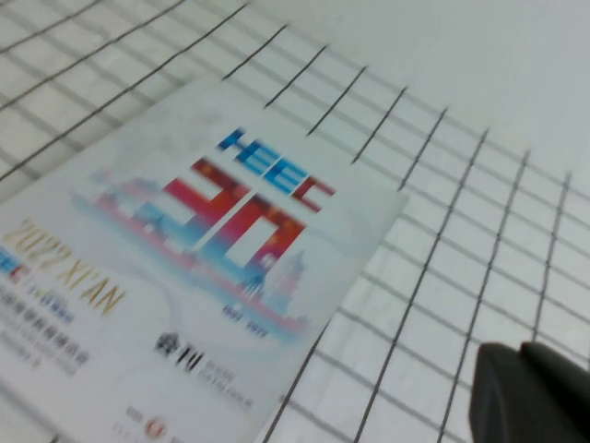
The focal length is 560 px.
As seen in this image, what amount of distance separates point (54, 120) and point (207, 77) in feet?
0.443

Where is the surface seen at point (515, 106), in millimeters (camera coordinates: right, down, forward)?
(223, -127, 564)

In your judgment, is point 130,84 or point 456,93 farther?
point 456,93

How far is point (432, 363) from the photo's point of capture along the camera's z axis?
0.391 meters

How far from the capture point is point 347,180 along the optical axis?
46.1 centimetres

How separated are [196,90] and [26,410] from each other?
288 mm

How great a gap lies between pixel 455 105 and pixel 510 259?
0.622 feet

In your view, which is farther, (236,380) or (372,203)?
(372,203)

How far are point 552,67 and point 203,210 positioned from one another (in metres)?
0.361

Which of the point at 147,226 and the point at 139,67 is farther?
the point at 139,67

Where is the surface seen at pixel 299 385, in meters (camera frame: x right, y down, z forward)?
(0.004, 0.095, 0.350)

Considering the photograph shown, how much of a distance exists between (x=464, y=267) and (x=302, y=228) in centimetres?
14.4

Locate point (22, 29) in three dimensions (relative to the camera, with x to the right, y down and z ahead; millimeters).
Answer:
(-230, -173, 479)

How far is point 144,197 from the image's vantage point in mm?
388

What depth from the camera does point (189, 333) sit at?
334 mm

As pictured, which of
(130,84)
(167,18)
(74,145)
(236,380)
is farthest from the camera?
(167,18)

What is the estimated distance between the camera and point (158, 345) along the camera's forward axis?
0.324 metres

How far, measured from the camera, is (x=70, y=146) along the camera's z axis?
0.417 meters

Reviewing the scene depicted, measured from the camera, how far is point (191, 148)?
17.00 inches

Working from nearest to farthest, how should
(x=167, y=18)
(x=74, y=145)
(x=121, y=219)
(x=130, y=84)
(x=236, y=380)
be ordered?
(x=236, y=380) → (x=121, y=219) → (x=74, y=145) → (x=130, y=84) → (x=167, y=18)

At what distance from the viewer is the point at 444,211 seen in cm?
49.5

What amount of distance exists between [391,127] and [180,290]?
0.293m

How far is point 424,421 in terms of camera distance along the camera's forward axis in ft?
1.186
